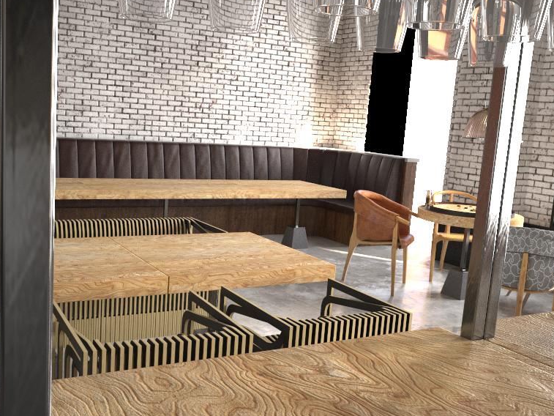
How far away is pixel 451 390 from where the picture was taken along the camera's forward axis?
129 centimetres

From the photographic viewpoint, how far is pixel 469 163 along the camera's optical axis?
7418mm

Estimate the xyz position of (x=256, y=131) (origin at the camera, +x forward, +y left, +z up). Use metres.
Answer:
(9.42, 0.30, 1.11)

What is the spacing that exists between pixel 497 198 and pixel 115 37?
24.2 ft

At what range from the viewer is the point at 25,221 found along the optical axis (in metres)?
0.46

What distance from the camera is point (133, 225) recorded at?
478cm

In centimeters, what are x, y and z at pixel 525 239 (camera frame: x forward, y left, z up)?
(458, -172, -22)

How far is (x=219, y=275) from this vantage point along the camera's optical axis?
325cm

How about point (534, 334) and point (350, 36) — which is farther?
point (350, 36)

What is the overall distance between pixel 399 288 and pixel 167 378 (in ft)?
17.3

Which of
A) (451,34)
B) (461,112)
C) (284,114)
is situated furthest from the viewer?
(284,114)

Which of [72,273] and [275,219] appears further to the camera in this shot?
[275,219]

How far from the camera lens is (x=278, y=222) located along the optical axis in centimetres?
869

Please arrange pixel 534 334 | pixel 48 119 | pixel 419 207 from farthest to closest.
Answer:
pixel 419 207 > pixel 534 334 > pixel 48 119

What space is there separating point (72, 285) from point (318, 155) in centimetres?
666

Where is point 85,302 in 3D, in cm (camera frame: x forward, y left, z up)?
(412, 124, -61)

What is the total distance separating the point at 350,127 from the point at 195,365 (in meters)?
8.71

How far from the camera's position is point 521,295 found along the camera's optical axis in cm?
462

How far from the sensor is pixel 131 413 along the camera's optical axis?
1.08 m

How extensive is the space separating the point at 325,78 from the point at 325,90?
17 centimetres

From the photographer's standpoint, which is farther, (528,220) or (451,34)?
(528,220)

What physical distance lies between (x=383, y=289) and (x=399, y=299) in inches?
12.4

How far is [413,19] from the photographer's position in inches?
33.4
